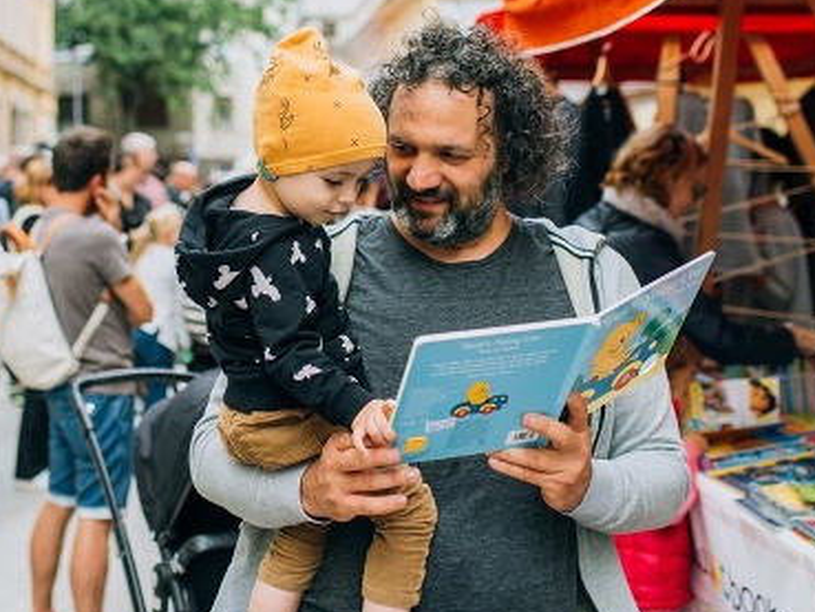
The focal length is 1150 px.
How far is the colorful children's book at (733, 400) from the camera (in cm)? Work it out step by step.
Edge pixels: (687, 403), (781, 405)
Physical span ≈ 30.9 cm
Span in pixels = √((781 - 687)² + (405 - 403)²) = 94 px
Depth = focal length · physical span / span in pixels = 1150 · 30.9 / 94 = 378.0 cm
